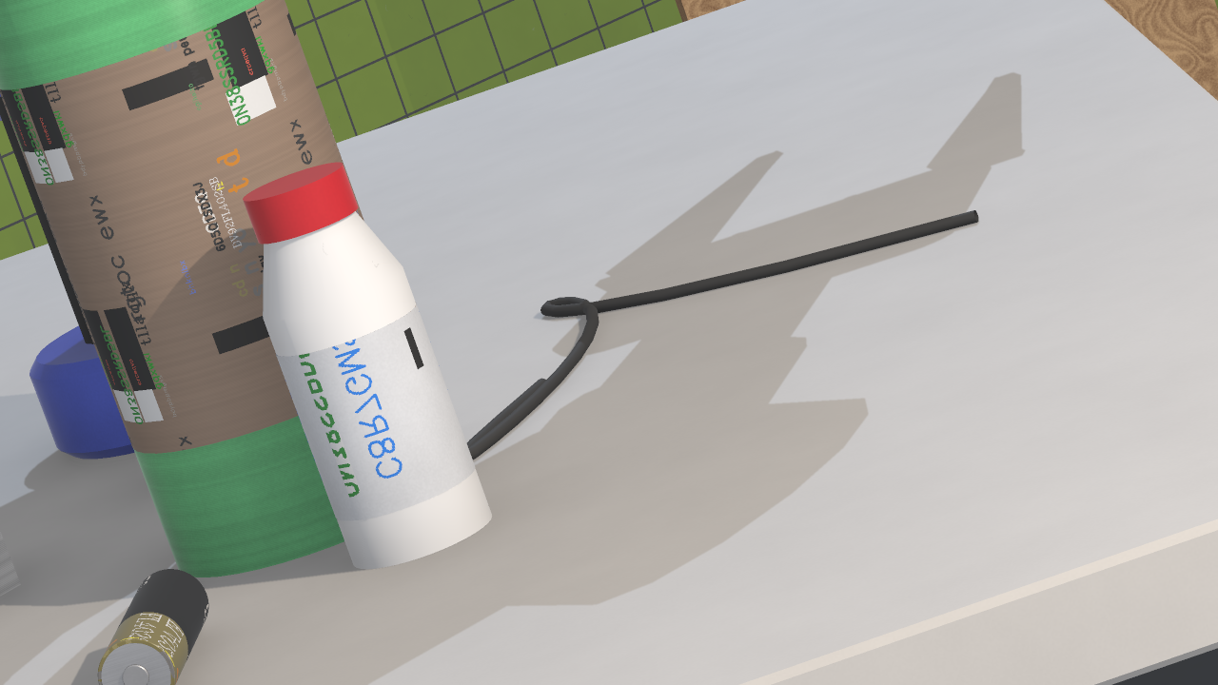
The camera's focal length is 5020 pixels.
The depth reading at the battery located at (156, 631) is 1.4 metres.
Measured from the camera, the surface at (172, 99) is 1.4 metres away.
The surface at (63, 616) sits 1.5 metres from the camera.
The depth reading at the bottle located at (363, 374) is 1.4 metres.
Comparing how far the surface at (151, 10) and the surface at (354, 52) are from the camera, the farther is the surface at (354, 52).
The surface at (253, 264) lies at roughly 1.5 metres from the camera.
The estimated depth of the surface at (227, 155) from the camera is 1.4 metres.
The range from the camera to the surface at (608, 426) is 1.5 metres.
